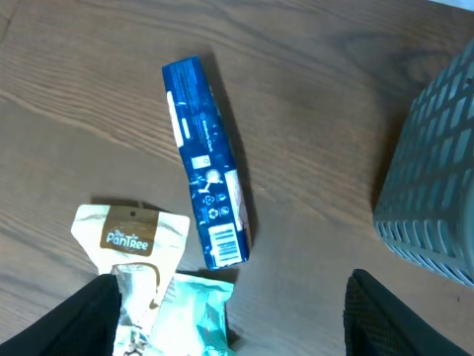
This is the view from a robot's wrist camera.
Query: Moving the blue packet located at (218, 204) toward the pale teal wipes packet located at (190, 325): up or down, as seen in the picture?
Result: down
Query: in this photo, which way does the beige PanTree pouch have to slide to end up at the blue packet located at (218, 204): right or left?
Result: right
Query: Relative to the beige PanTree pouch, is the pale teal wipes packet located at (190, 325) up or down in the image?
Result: down
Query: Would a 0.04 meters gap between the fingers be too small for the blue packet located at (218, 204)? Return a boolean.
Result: true
